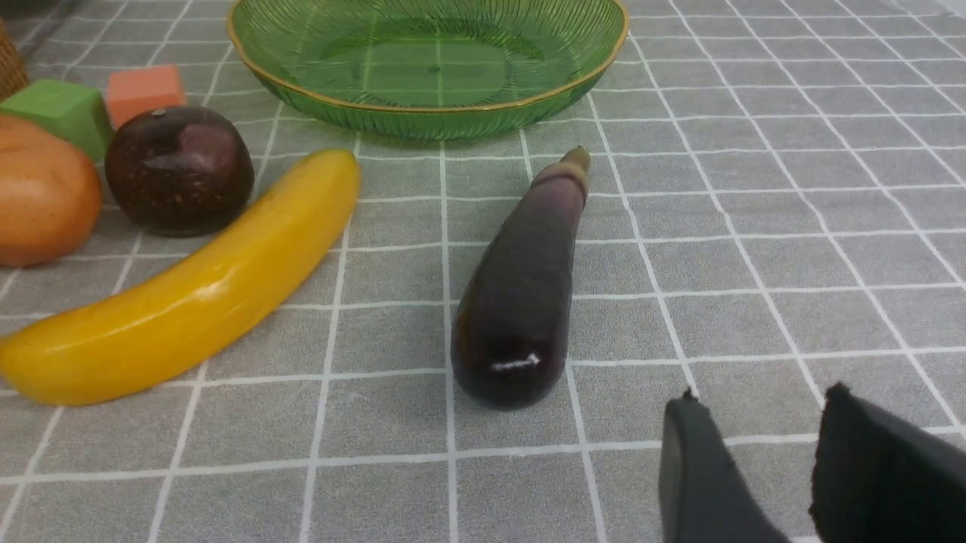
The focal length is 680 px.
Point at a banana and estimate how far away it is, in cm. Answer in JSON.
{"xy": [92, 355], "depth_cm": 24.1}
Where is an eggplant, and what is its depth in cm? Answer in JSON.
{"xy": [511, 323], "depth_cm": 23.6}
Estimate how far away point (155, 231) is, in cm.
32.2
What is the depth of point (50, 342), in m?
0.241
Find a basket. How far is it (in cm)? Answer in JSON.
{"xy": [431, 70], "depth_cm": 45.4}
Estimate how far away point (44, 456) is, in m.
0.241
